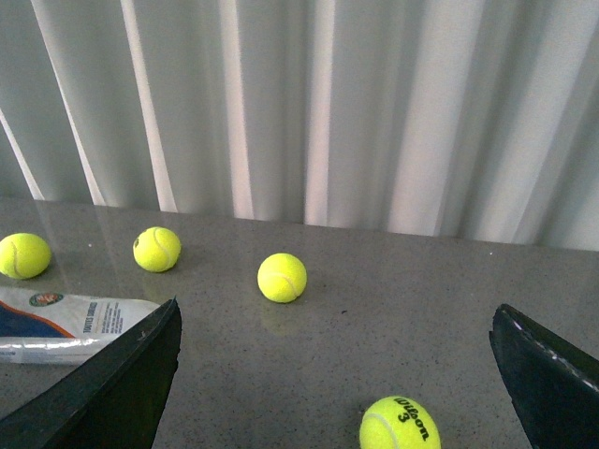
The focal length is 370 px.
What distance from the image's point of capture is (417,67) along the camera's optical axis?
0.555m

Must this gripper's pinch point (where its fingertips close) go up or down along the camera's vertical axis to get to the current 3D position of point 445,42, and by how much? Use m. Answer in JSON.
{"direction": "up", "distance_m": 0.288}

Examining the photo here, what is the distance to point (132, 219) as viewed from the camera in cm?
70.9

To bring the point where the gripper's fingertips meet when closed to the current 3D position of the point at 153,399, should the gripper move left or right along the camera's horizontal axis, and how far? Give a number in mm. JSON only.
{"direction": "left", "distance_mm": 41}

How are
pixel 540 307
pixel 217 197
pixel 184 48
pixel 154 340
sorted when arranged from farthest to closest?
pixel 217 197 > pixel 184 48 > pixel 540 307 > pixel 154 340

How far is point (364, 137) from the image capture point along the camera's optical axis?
2.034 feet

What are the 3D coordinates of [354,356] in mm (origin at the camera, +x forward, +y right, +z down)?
(441, 64, 152)

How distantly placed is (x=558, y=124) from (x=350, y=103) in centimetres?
31.9

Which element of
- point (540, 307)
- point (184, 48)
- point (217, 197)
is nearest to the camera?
point (540, 307)

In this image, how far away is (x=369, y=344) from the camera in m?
0.457

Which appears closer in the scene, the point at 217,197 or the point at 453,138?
the point at 453,138

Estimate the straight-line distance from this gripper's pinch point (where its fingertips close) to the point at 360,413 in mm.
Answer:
327

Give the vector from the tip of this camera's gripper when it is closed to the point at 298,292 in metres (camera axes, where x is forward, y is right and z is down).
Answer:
(0.407, -0.010, 0.064)

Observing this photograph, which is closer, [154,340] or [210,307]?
[154,340]

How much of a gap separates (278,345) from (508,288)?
36.5 cm

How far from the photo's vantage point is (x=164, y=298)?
52.2 cm

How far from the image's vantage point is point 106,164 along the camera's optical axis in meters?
0.703

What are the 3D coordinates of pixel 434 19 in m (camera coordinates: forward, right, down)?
(0.515, 0.188, -0.293)

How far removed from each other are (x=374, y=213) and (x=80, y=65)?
566 mm

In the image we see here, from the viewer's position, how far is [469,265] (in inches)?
24.22

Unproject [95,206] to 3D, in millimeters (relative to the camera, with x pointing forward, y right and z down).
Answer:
(752, -414, -46)

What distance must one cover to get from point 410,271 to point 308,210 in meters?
0.220

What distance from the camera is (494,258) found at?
63.4 centimetres

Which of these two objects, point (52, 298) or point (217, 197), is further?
point (217, 197)

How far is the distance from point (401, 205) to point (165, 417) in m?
0.504

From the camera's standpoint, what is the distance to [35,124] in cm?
67.8

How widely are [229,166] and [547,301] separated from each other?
0.559m
